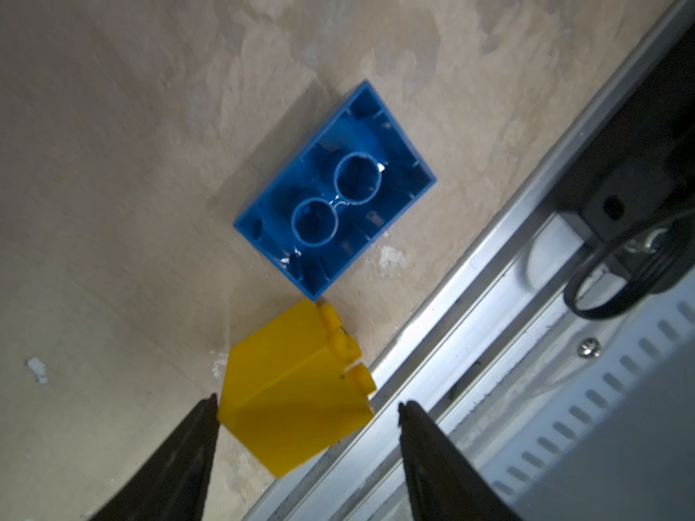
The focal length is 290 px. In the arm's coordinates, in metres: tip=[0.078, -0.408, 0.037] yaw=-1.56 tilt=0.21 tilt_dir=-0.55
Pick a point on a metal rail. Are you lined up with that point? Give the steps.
Metal rail: pixel (472, 325)
Going straight down, the gripper lands at: (308, 421)
Error right in the image ≈ 0.071 m
Error up in the image ≈ 0.013 m
Image right, in the arm's axes = (cos(yaw), sin(yaw)) = (cos(-1.56), sin(-1.56)) = (0.011, -1.000)
Image up, in the arm's axes = (-sin(yaw), cos(yaw)) = (1.000, 0.011)
Move = error right · image right + error up · image up = 0.071 · (0.011, -1.000) + 0.013 · (1.000, 0.011) = (0.014, -0.071) m
New position = tip + move = (0.078, -0.408) + (0.014, -0.071) = (0.092, -0.479) m
Distance to move = √(0.014² + (-0.071)²) = 0.072 m
Lined up (within 0.02 m)? 0.072 ≥ 0.02, so no
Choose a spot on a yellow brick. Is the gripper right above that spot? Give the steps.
Yellow brick: pixel (291, 397)
Going straight down, the gripper lands at: (308, 421)
Error right in the image ≈ -0.006 m
Error up in the image ≈ 0.013 m
Image right, in the arm's axes = (cos(yaw), sin(yaw)) = (cos(-1.56), sin(-1.56)) = (0.011, -1.000)
Image up, in the arm's axes = (-sin(yaw), cos(yaw)) = (1.000, 0.011)
Move = error right · image right + error up · image up = -0.006 · (0.011, -1.000) + 0.013 · (1.000, 0.011) = (0.013, 0.006) m
New position = tip + move = (0.078, -0.408) + (0.013, 0.006) = (0.091, -0.402) m
Distance to move = √(0.013² + 0.006²) = 0.014 m
Lined up (within 0.02 m)? 0.014 < 0.02, so yes
